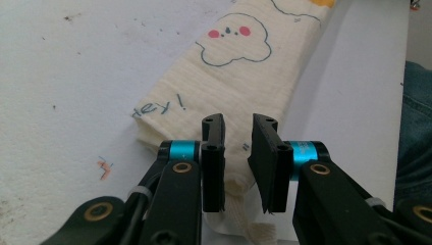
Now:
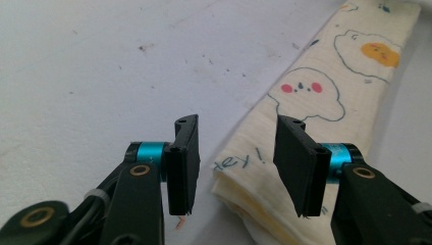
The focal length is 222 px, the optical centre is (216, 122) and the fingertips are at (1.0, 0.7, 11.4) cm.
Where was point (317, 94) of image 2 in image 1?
[244, 37]
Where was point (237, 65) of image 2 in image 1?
[172, 25]
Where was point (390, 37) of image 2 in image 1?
out of view
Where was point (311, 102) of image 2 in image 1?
[237, 45]
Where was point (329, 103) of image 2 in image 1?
[256, 45]
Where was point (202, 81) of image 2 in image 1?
[133, 42]
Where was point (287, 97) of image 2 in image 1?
[214, 42]
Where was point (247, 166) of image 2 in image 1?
[166, 113]
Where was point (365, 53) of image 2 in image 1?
out of view
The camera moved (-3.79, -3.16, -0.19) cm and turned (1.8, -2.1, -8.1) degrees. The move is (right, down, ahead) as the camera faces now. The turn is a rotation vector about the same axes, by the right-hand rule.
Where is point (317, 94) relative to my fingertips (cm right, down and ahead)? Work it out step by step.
Match in image 1: (244, 37)
Lens distortion: small
Without the rotation = (244, 37) rotated by (-1.8, 2.1, 8.1) degrees = (263, 50)
Shift in x = 263 − 317 = -54 px
Pixels from centre = 263 − 216 = 47 px
Depth = (focal length × move right − pixels from centre × move ahead) / shift = (222 × (-3.79) − 47 × (-0.19)) / (-54) = (-841.38 − (-8.93)) / (-54) = -832.45 / (-54) = 15.4 cm
Right of the camera = (x − centre x) × depth / focal length = (317 − 216) × 15.4 / 222 = 7.0 cm
Down from the camera = (y − centre y) × depth / focal length = (94 − 122) × 15.4 / 222 = -1.9 cm
Offset = (right, down, depth) − fingertips = (7.0, -1.9, 15.4) − (1.0, 0.7, 11.4) = (6.0, -2.6, 4.0) cm
Is that point where the fingertips would close? no
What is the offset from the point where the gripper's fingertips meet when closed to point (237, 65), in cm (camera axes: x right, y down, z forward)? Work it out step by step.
Match in image 1: (172, 25)
Lens distortion: small
Without the rotation = (172, 25) rotated by (-1.8, 2.1, 8.1) degrees = (194, 29)
Shift in x = 194 − 237 = -43 px
Pixels from centre = 194 − 216 = -22 px
Depth = (focal length × move right − pixels from centre × move ahead) / shift = (222 × (-3.79) − (-22) × (-0.19)) / (-43) = (-841.38 − 4.18) / (-43) = -845.56 / (-43) = 19.7 cm
Right of the camera = (x − centre x) × depth / focal length = (237 − 216) × 19.7 / 222 = 1.9 cm
Down from the camera = (y − centre y) × depth / focal length = (65 − 122) × 19.7 / 222 = -5.1 cm
Offset = (right, down, depth) − fingertips = (1.9, -5.1, 19.7) − (1.0, 0.7, 11.4) = (0.9, -5.8, 8.3) cm
Is that point where the fingertips would close? no
